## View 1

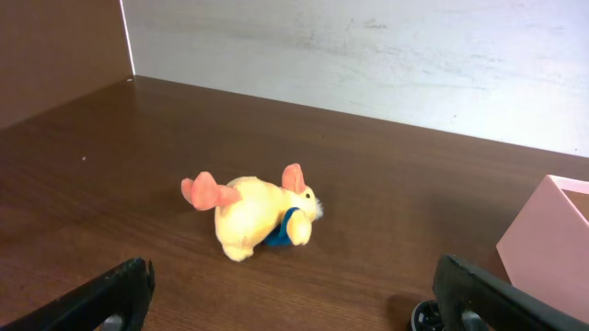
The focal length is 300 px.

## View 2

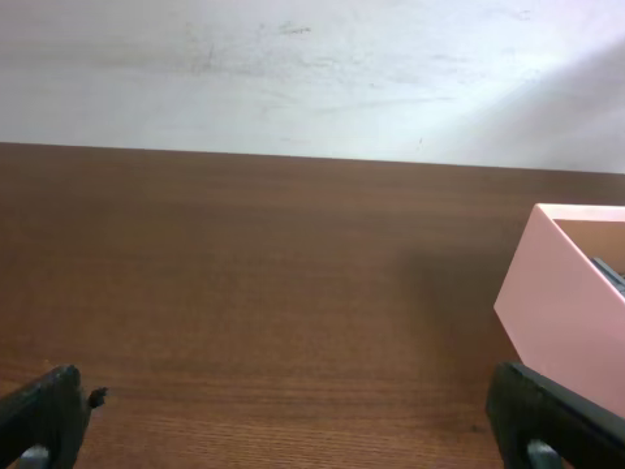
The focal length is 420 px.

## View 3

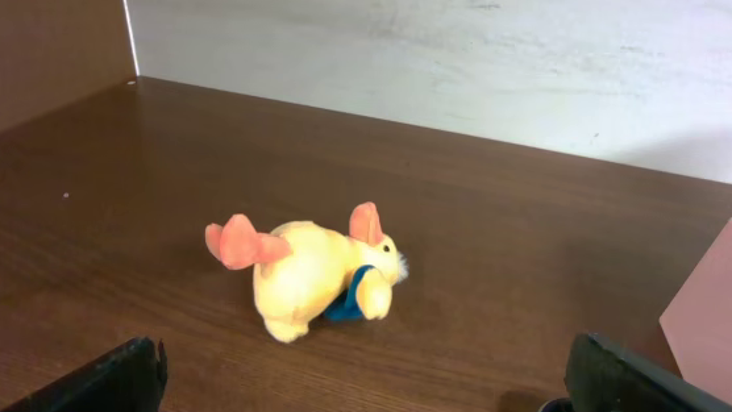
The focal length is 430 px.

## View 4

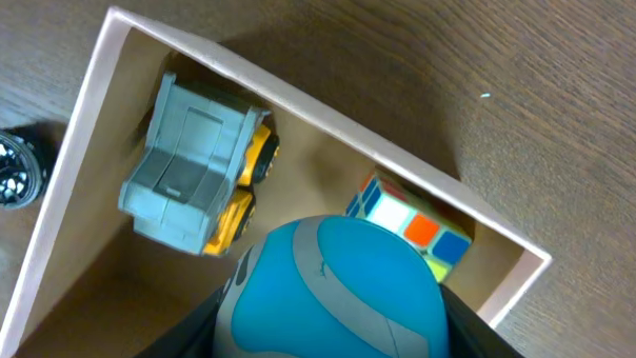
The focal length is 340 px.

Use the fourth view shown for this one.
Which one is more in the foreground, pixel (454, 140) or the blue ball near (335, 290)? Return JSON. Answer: {"answer": "blue ball near (335, 290)"}
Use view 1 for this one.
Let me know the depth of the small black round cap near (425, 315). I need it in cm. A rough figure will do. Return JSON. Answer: {"answer_cm": 24}
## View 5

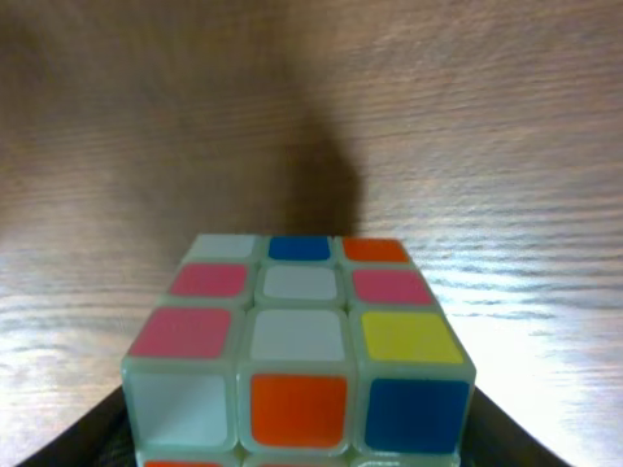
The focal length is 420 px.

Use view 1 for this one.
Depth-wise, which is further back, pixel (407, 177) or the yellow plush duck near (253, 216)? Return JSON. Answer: {"answer": "pixel (407, 177)"}
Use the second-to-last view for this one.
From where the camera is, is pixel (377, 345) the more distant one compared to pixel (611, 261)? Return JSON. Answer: {"answer": false}
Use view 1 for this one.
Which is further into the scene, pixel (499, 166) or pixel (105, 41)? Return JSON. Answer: {"answer": "pixel (105, 41)"}
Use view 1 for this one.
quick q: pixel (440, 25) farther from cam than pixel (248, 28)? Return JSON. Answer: {"answer": false}
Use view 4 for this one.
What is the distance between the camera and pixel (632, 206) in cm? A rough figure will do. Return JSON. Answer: {"answer_cm": 23}
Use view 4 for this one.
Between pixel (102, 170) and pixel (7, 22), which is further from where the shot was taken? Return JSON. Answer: {"answer": "pixel (7, 22)"}
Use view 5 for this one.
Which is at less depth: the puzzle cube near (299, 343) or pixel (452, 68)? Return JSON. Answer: {"answer": "puzzle cube near (299, 343)"}
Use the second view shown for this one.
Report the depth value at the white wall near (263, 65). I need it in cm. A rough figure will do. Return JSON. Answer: {"answer_cm": 55}
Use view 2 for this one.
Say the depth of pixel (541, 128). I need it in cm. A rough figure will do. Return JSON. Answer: {"answer_cm": 59}
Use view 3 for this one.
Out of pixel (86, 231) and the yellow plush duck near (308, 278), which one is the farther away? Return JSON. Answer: {"answer": "pixel (86, 231)"}
